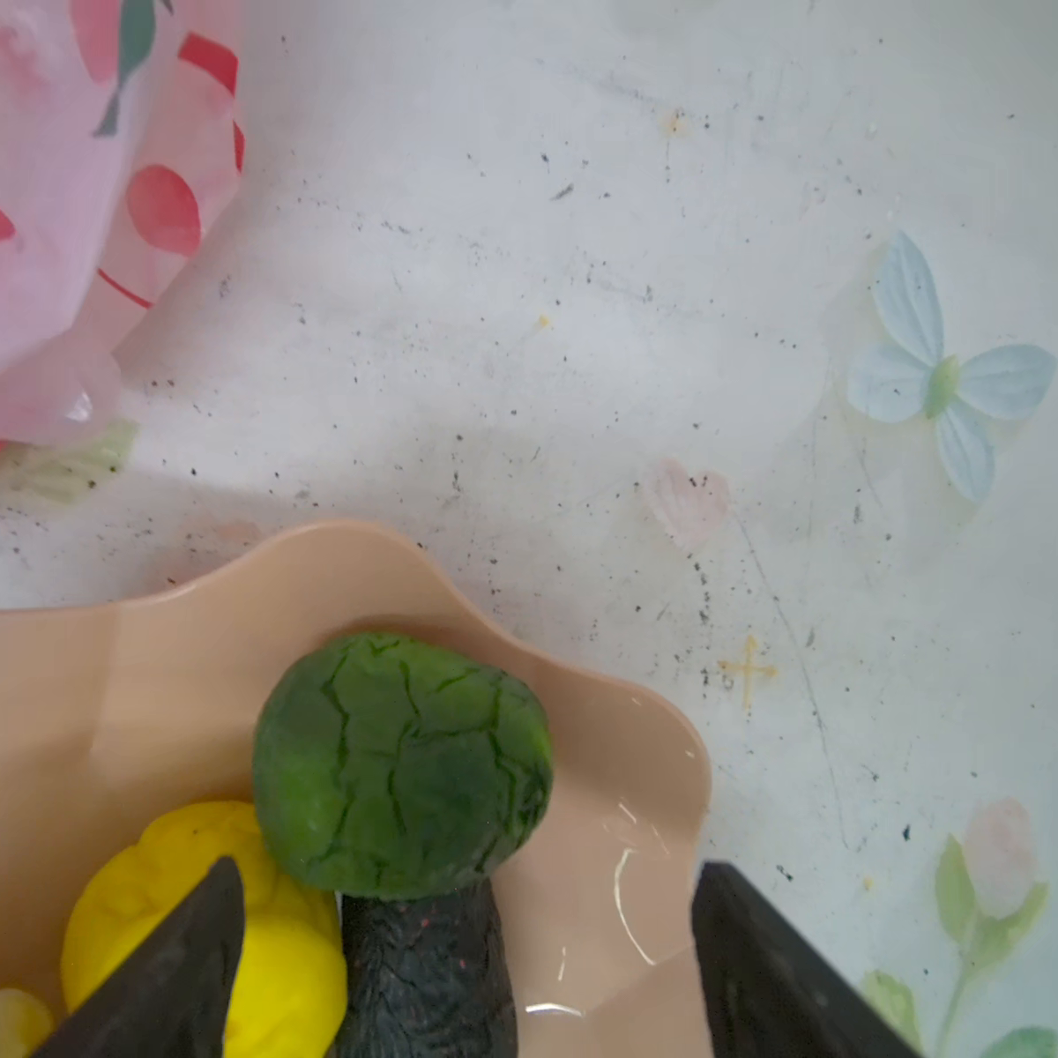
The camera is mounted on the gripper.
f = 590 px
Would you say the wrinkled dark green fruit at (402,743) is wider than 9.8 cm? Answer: No
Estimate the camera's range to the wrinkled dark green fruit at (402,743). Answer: Approx. 12.2 cm
